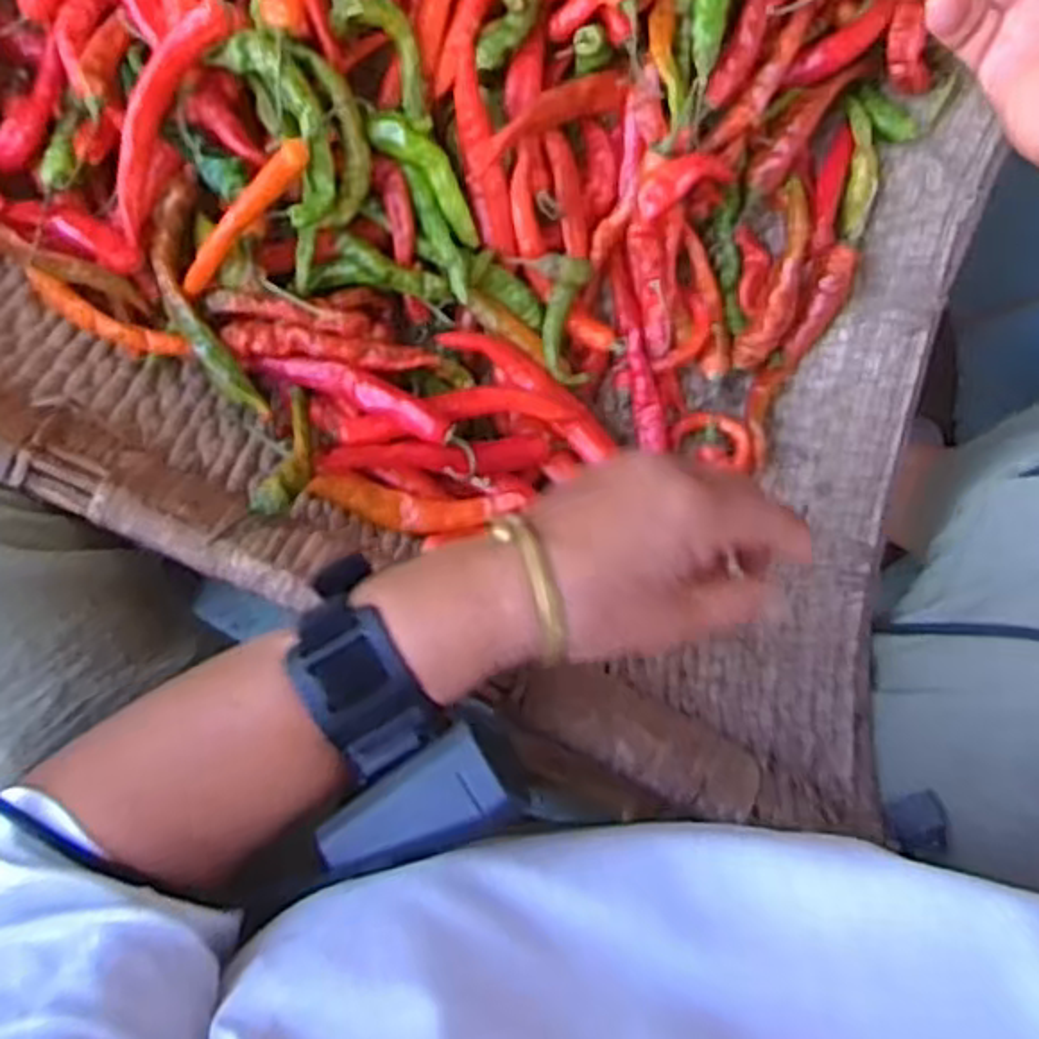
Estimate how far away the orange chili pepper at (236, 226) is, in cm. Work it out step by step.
Opposite edges: (305, 142), (182, 289)
True span ≈ 8.2 cm
Span in the image = √((305 - 182)² + (289 - 142)²) = 192 px
Focal length ≈ 1070 px
Depth = focal length · true span / span in the image = 1070 · 8.2 / 192 = 45.7 cm
